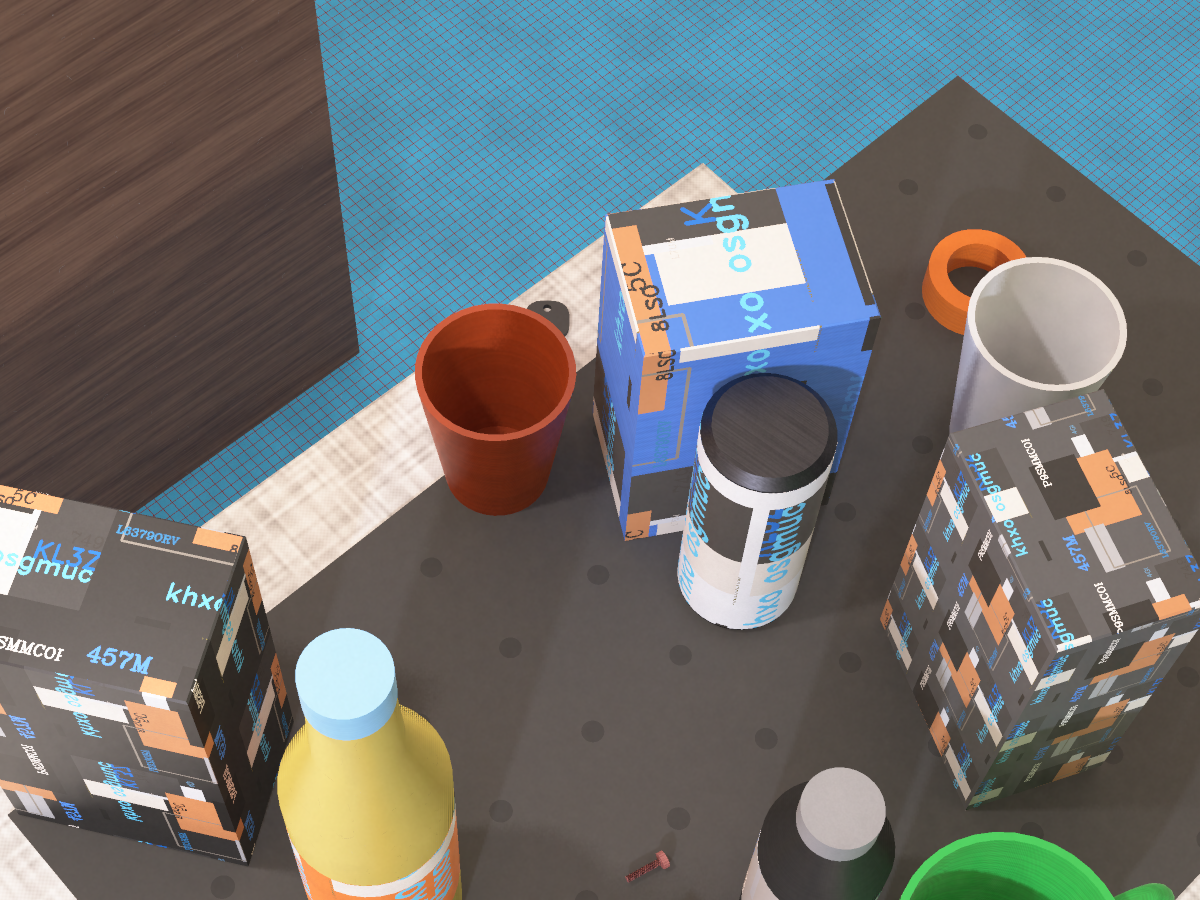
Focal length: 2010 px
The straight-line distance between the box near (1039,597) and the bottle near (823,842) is 0.11 meters.
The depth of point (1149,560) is 0.71 meters.
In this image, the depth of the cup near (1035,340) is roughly 0.90 meters.
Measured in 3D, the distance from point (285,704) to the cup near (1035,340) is 0.37 meters.
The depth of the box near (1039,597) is 0.70 meters.
